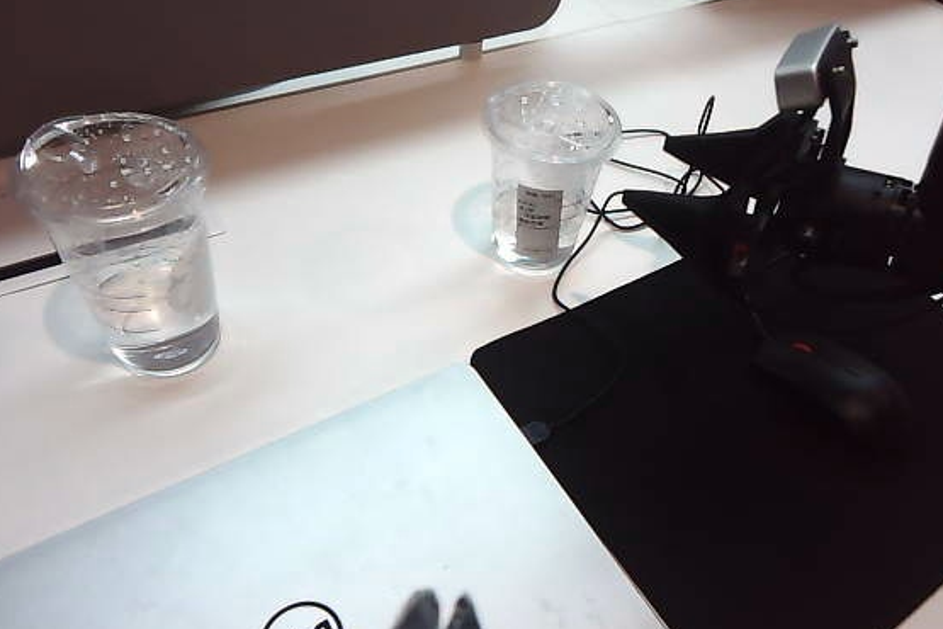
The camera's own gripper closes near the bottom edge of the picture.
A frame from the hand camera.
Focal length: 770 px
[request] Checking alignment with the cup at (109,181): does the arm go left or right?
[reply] left
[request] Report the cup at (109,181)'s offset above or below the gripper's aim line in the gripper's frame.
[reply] 0.055 meters down
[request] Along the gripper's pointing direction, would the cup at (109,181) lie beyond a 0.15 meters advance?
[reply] yes
